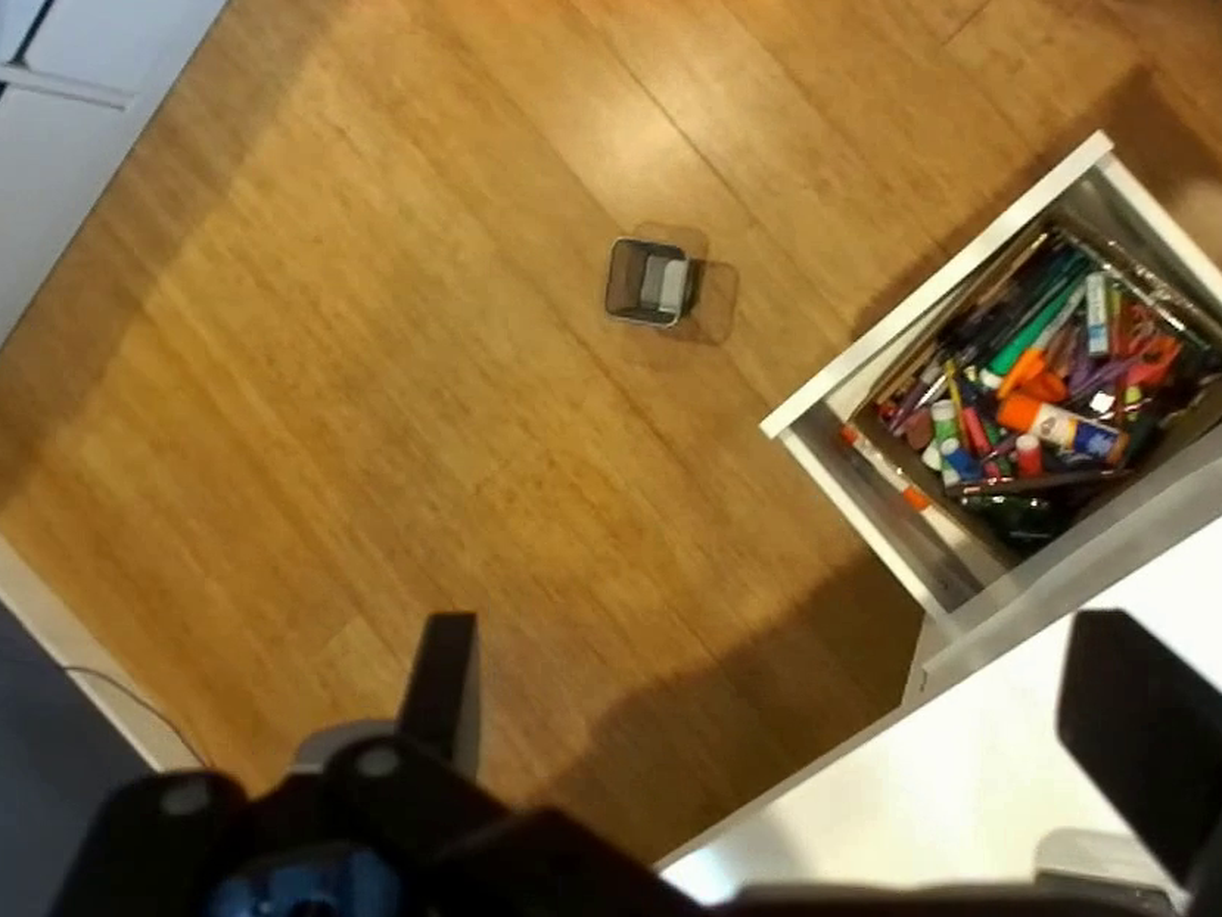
1. How far does the camera sit from the small dark square container? (Unit: meters)
1.365 meters
2. What is the distance between the camera and the pulled-out white drawer? (Unit: meters)
0.842 meters
3. Before the grasp: does the small dark square container fit within a 0.05 meters grip aperture? Answer yes or no.
no
